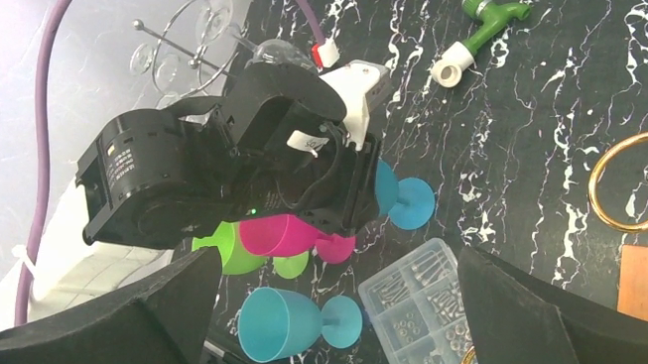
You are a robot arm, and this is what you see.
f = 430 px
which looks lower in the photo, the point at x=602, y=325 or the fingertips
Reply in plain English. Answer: The point at x=602, y=325 is lower in the photo.
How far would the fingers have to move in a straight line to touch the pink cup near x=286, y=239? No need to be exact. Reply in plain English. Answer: The Euclidean distance from the gripper fingertips to the pink cup near x=286, y=239 is 377 millimeters.
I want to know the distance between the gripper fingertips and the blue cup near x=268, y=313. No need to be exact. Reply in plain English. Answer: Measured from the fingertips, the blue cup near x=268, y=313 is 427 millimeters away.
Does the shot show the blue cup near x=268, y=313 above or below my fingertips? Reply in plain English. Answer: The blue cup near x=268, y=313 appears below the fingertips in the shot.
